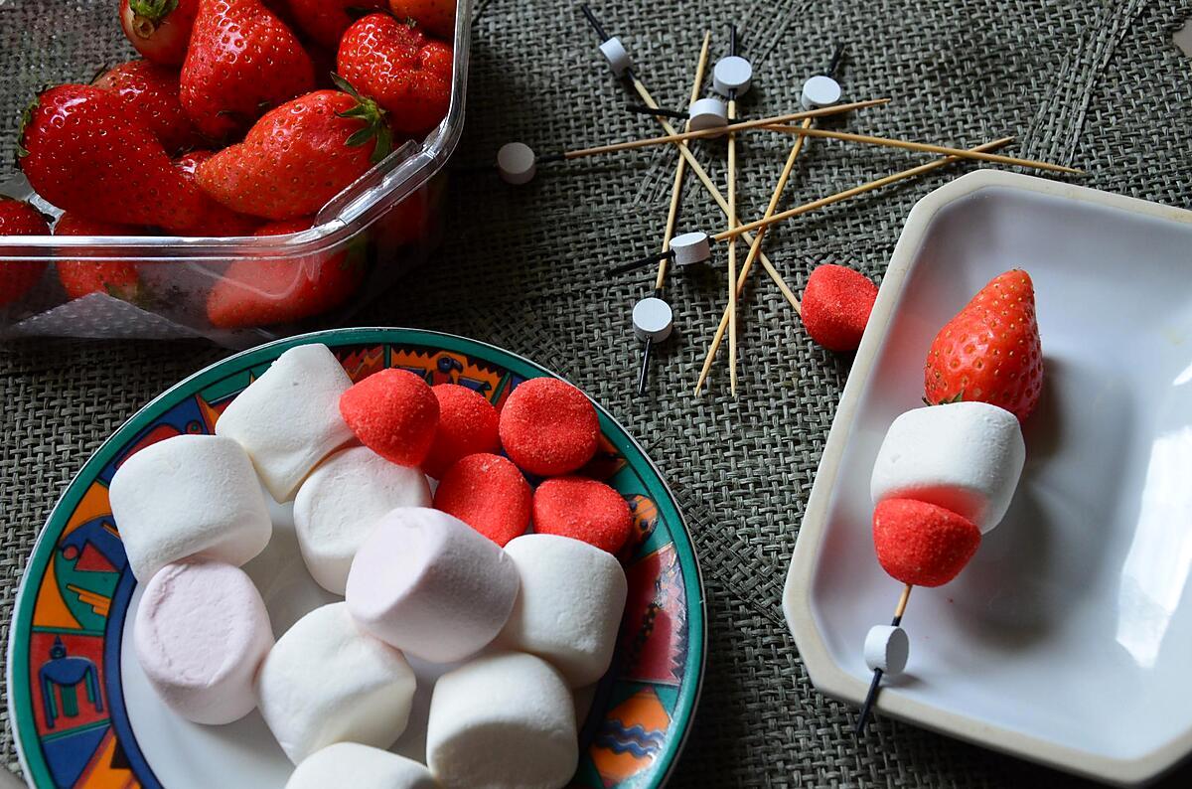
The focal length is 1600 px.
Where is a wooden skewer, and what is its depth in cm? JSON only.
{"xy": [715, 132], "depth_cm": 37.7}
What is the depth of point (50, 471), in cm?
34.7
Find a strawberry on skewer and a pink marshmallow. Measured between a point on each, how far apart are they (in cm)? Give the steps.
Strawberry on skewer: pixel (953, 455), depth ≈ 30.4 cm
Pink marshmallow: pixel (203, 639), depth ≈ 29.4 cm
Difference in the image plane ≈ 14.4 cm
Depth difference = 30.4 - 29.4 = 1.0 cm
Total distance = √(difference in the image plane² + depth difference²) = √(14.4² + 1.0²) = 14.4 cm
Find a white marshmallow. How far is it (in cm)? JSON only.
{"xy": [430, 585], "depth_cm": 28.7}
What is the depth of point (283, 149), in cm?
32.1
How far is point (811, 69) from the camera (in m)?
0.390
